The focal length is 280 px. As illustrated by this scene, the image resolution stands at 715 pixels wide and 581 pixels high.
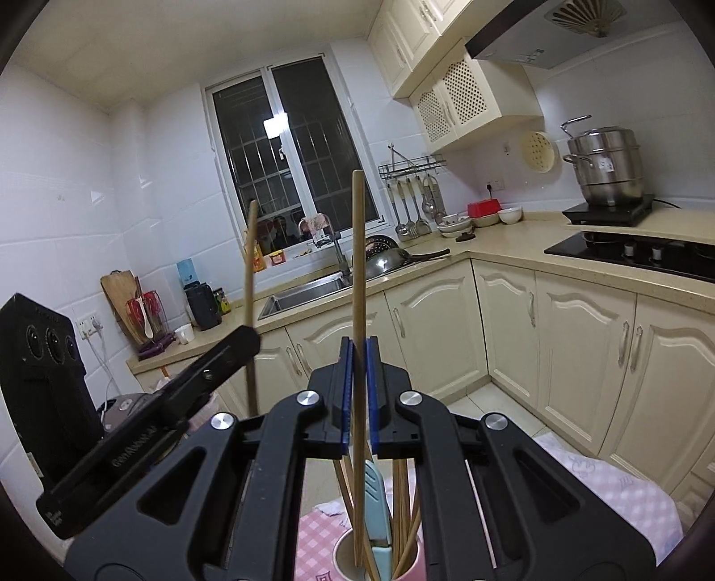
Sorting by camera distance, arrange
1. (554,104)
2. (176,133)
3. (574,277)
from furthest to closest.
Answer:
(176,133) → (554,104) → (574,277)

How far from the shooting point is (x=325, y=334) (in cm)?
110.3

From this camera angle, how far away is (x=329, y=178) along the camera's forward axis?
1.65 m

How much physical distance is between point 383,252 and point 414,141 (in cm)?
85.5

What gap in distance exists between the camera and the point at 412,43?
1034 millimetres

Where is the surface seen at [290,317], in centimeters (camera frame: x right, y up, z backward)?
(-27.8, -16.5, -106.6)

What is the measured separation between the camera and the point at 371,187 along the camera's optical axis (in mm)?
1690

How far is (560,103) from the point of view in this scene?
2.705 feet

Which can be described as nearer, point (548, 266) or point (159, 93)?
point (548, 266)

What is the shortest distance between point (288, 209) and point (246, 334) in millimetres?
1610

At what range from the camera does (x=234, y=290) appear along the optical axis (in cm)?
154.2

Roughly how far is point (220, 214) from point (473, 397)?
1.77 metres

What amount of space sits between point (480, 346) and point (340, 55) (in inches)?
78.81

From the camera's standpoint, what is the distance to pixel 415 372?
4.010ft

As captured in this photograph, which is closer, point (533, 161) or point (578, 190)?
point (578, 190)

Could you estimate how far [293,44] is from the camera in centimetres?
137.6

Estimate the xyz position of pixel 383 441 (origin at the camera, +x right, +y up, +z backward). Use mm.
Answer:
(6, -44, -63)
